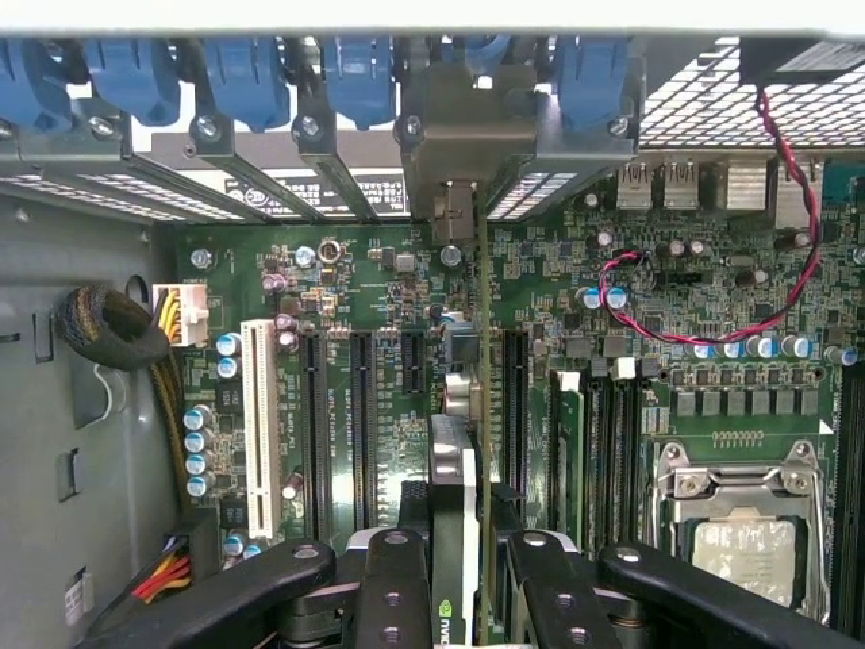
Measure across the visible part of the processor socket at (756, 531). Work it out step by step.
Physical size ~ 7.4 cm
Edge pixels: (648, 533), (823, 531)
Size in the image = sqrt((823 - 648)**2 + (533 - 531)**2) = 175 px
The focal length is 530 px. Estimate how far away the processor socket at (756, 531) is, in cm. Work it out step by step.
Distance from the camera = focal length * physical size / size in the image = 530 * 7.4 / 175 = 22.4 cm
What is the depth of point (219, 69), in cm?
8.9
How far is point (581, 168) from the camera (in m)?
0.11
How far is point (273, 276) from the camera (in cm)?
21.3
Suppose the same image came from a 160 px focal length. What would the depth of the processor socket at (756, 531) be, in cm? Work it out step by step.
Distance from the camera = focal length * physical size / size in the image = 160 * 7.4 / 175 = 6.8 cm
